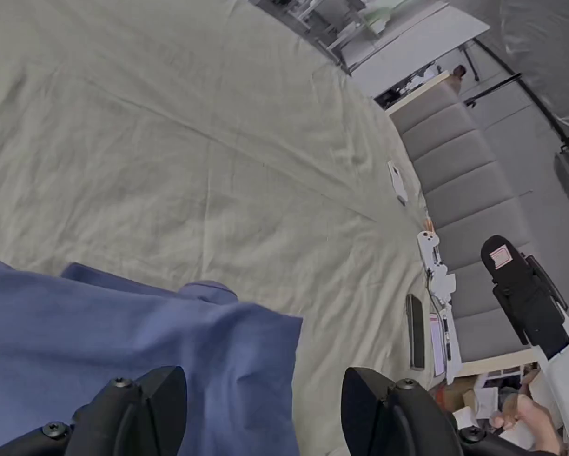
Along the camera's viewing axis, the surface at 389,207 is 64.2 cm out.
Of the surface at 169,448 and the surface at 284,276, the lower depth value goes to the surface at 169,448.
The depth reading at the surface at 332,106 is 66.0 cm.
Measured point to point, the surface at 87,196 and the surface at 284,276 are 21.9 cm apart.
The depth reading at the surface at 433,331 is 57.8 cm.
